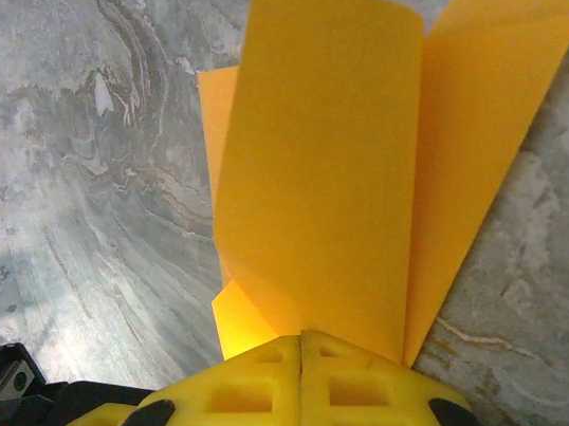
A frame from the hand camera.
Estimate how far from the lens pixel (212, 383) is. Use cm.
Approximately 7.1 cm.
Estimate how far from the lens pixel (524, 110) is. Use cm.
Approximately 5.2 cm.
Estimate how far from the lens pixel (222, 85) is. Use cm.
Approximately 10.3 cm.
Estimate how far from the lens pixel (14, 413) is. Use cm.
Approximately 11.8 cm.
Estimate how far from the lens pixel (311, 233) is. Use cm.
Approximately 8.5 cm.
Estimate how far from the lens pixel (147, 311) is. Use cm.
Approximately 18.4 cm.
